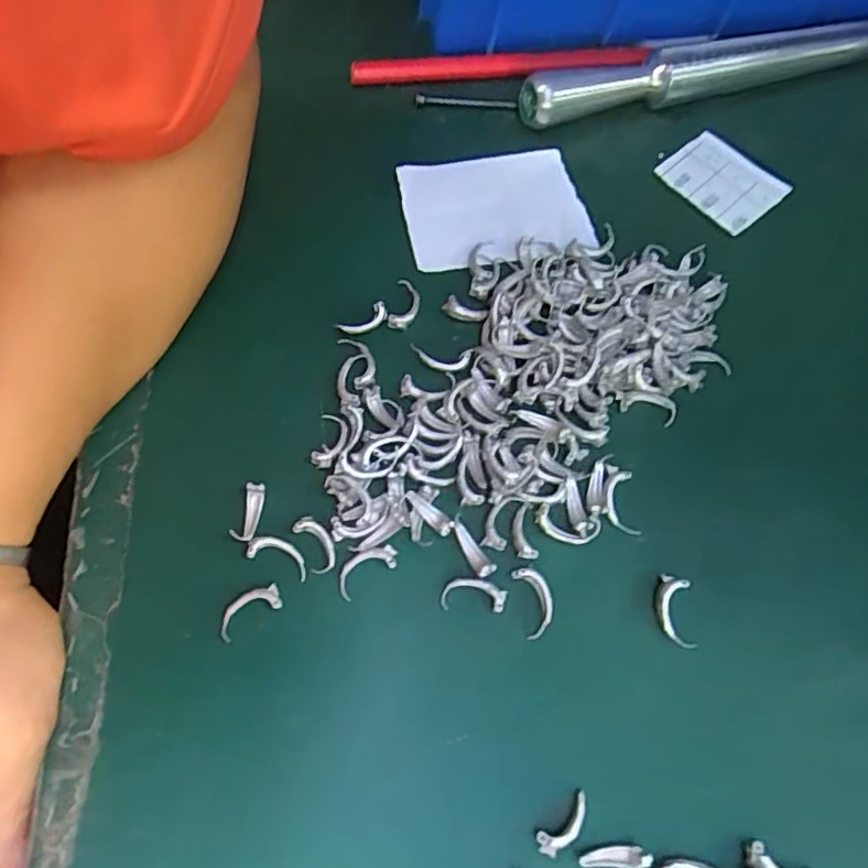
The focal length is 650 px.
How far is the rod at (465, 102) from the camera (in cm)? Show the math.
Endpoints: (413, 100), (516, 103)
Actual size ≈ 4.7 cm
Size in the image = √((516 − 413)² + (103 − 100)²) = 103 px
Distance = focal length × actual size ÷ size in the image = 650 × 4.7 ÷ 103 = 29.7 cm
